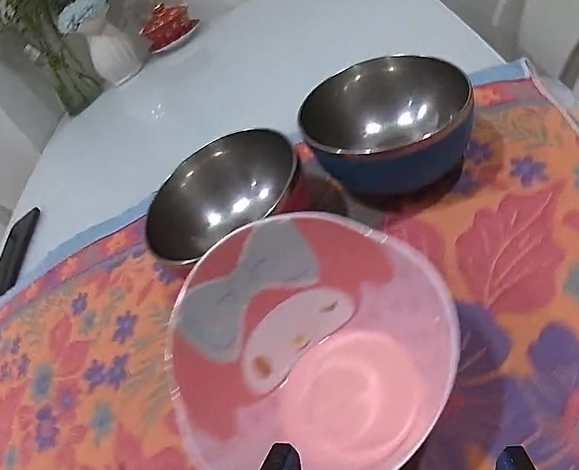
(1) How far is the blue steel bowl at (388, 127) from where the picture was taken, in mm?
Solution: 328 mm
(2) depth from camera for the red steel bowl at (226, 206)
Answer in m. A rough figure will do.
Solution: 0.34 m
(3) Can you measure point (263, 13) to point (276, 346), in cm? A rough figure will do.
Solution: 73 cm
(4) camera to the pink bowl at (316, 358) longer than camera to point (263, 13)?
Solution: no
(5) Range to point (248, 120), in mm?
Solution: 493 mm
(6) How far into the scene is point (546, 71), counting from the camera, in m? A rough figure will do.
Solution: 0.64 m
